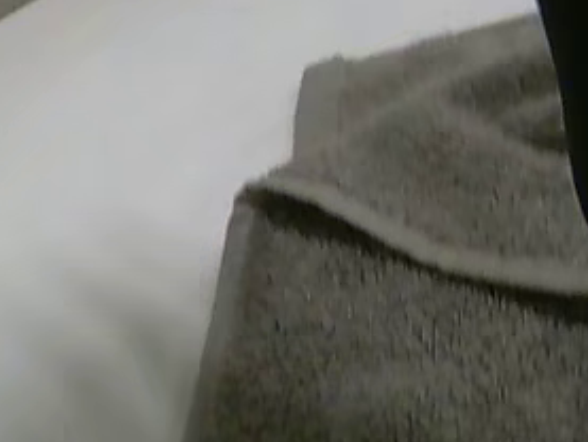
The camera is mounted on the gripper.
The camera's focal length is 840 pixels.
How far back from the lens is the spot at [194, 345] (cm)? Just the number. 24.4
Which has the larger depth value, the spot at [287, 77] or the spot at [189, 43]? spot at [189, 43]
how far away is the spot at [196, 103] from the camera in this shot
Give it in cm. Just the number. 37.6
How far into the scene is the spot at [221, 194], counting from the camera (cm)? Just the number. 30.6
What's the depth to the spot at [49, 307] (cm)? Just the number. 27.9
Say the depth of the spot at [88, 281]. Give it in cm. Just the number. 28.5
